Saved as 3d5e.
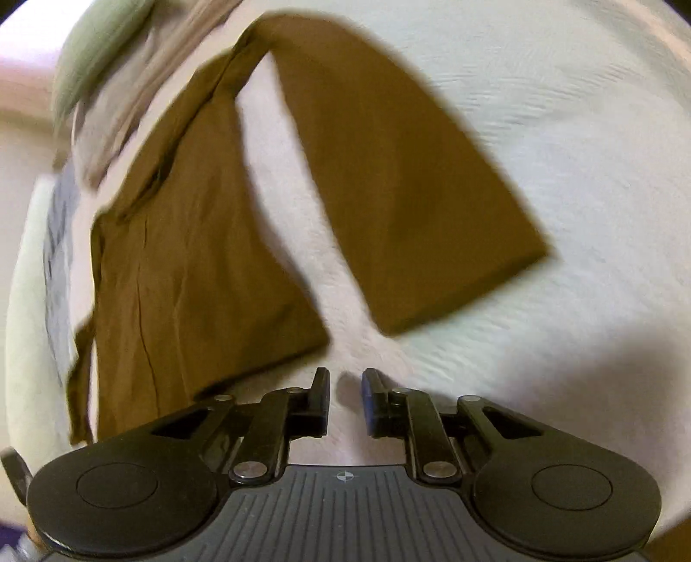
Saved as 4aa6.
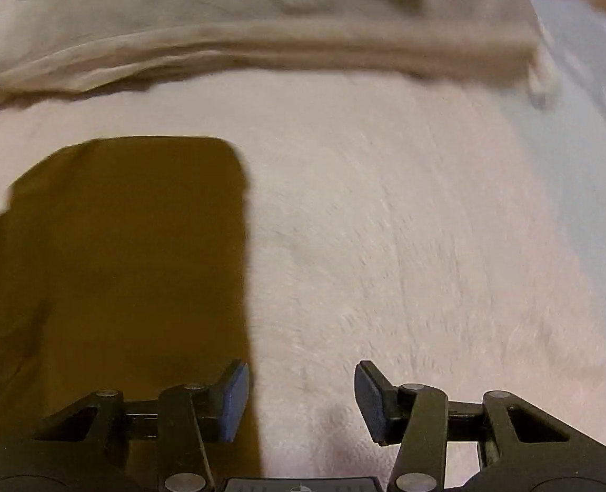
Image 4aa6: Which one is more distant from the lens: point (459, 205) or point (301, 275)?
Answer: Point (459, 205)
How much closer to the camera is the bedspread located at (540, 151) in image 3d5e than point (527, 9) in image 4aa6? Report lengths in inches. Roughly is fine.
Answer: 8 inches
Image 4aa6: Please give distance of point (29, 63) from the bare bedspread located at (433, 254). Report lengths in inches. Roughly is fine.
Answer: 17 inches
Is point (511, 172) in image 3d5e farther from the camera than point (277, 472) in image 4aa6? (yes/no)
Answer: No
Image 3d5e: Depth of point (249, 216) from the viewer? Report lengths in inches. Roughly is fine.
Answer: 9 inches
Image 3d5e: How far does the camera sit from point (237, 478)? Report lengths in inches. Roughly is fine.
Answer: 2 inches
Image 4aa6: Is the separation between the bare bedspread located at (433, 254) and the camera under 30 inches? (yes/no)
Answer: Yes
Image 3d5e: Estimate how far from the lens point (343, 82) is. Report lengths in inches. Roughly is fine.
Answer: 7 inches
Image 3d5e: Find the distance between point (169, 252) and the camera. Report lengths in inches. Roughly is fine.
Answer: 11 inches
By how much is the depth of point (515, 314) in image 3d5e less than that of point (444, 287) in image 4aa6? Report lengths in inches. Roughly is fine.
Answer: 5 inches
